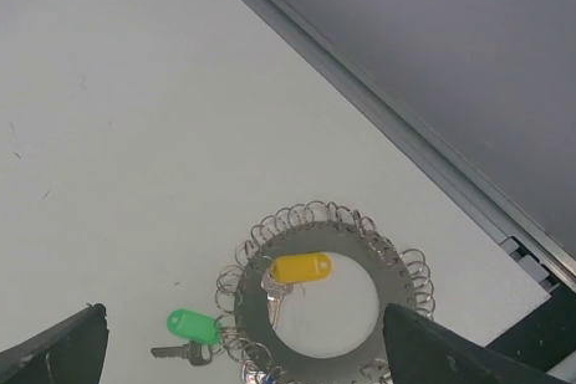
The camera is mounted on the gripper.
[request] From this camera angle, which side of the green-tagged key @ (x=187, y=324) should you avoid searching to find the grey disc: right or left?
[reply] left
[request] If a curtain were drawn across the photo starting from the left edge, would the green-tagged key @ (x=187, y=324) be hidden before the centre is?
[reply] yes
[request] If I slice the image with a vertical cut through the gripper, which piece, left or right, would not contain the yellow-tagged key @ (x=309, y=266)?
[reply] left
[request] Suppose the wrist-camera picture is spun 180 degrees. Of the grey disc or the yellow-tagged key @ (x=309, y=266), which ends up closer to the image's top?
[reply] the grey disc
